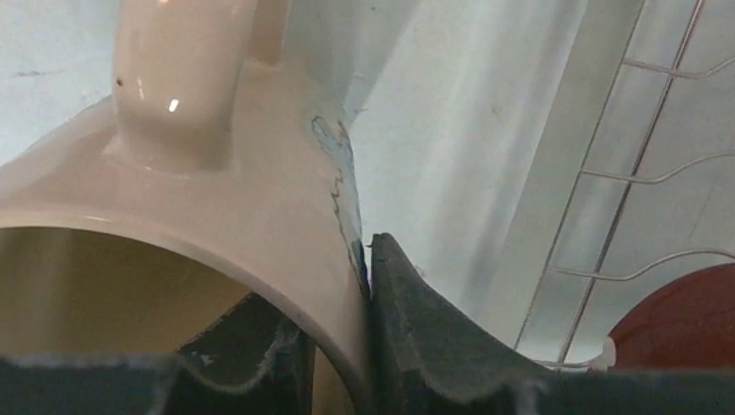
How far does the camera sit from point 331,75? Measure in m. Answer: The depth is 0.229 m.
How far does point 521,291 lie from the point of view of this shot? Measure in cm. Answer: It's about 27.6 cm away.
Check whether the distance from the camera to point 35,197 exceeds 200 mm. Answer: No
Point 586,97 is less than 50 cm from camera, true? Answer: Yes
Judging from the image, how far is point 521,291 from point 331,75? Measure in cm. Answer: About 13.2 cm.
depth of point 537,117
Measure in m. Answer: About 0.247 m from the camera.
